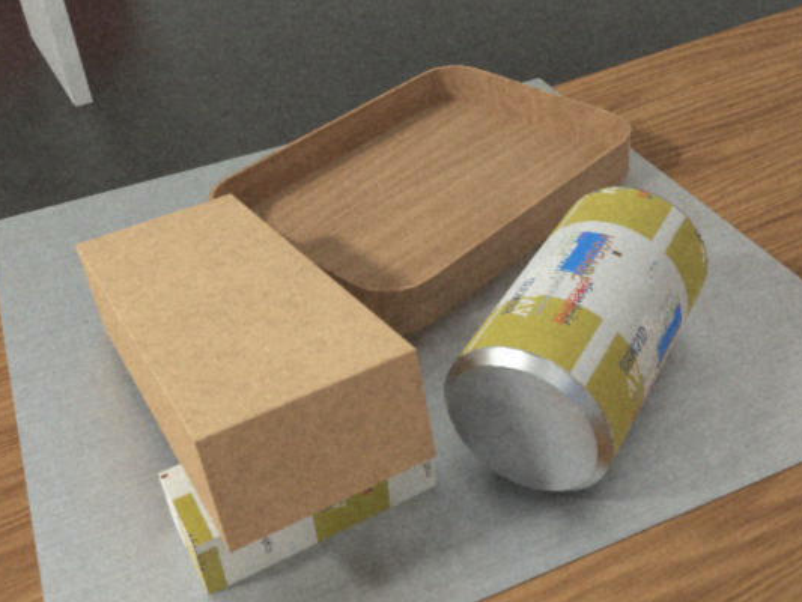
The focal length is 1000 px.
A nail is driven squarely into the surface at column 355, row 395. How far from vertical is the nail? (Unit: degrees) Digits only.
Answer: 79
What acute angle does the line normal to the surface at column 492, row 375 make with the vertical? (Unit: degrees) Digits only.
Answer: 90
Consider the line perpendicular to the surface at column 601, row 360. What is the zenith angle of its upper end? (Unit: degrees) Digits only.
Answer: 41
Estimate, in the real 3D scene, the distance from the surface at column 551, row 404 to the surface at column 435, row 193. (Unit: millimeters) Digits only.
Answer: 224
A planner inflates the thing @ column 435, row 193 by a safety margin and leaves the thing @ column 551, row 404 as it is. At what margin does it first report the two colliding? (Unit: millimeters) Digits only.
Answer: 33
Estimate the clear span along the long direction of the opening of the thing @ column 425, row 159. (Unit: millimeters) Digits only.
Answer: 196
